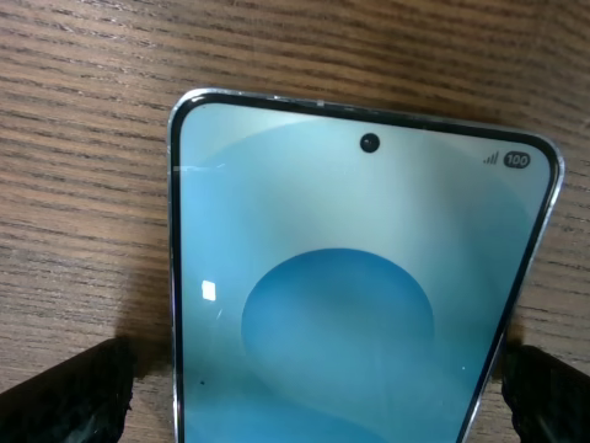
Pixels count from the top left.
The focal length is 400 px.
I'd like to know the distance between the spot at x=229, y=35 and the spot at x=154, y=270.
1: 0.081 m 2: 0.033 m 3: 0.051 m 4: 0.127 m
Answer:
3: 0.051 m
I'd like the distance from the camera to the spot at x=229, y=35.
1: 0.072 m 2: 0.037 m 3: 0.019 m 4: 0.139 m
Answer:
1: 0.072 m
Judge whether the spot at x=334, y=409 lies more than 0.08 m away from the camera.
1: No 2: Yes
Answer:
2: Yes
What's the camera's distance to the spot at x=403, y=187?
1: 0.113 m 2: 0.076 m 3: 0.035 m 4: 0.052 m
Answer:
2: 0.076 m
Work out how far the spot at x=564, y=137 is from the camera's viewpoint.
1: 0.333 m 2: 0.707 m 3: 0.074 m 4: 0.156 m
Answer:
3: 0.074 m
Guess how far the spot at x=477, y=367 is from the lens.
1: 0.365 m 2: 0.092 m 3: 0.183 m 4: 0.046 m
Answer:
2: 0.092 m
